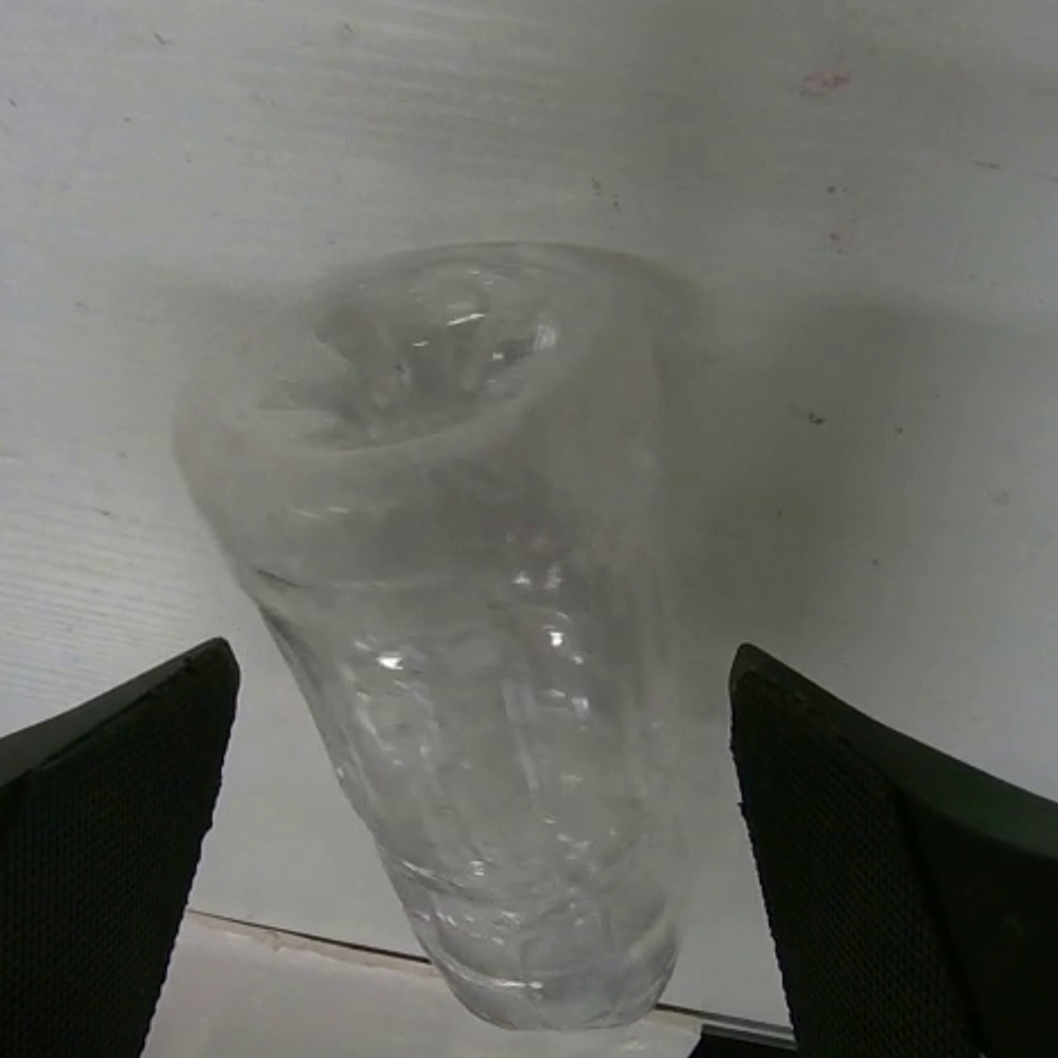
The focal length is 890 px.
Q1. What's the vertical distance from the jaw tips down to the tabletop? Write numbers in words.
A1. four centimetres

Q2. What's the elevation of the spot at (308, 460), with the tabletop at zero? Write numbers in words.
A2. two centimetres

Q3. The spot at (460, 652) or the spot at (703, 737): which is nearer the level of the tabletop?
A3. the spot at (703, 737)

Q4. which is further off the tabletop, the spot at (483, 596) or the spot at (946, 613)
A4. the spot at (483, 596)

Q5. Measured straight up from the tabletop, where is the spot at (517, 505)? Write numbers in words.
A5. two centimetres

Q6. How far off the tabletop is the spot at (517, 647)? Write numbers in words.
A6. three centimetres

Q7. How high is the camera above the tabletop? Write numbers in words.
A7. thirteen centimetres

